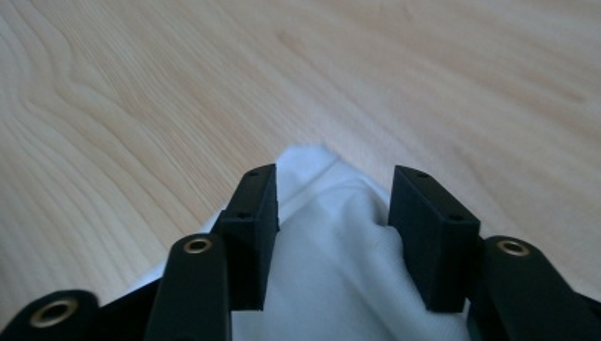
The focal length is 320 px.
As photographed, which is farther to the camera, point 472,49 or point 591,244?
point 472,49

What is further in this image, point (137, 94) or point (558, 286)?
point (137, 94)

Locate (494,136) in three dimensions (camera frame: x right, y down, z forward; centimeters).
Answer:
(8.4, -1.5, 13.8)

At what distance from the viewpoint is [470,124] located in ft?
0.47

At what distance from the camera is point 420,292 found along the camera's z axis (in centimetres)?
8.3

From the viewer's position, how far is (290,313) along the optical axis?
93mm

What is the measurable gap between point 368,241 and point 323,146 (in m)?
0.06

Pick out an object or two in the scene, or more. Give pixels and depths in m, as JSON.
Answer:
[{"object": "cloth", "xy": [332, 282], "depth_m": 0.095}]

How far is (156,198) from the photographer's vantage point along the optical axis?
0.14 m

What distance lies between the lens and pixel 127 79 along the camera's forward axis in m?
0.19

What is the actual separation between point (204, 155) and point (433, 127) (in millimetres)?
106

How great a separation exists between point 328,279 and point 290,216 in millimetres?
28

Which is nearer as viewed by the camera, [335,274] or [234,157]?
[335,274]

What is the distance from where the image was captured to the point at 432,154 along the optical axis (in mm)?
138

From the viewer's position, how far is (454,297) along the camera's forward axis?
76 mm

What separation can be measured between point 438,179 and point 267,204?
0.259 feet

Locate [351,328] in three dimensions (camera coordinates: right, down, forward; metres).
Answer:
(0.014, 0.043, 0.088)

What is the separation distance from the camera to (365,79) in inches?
6.43
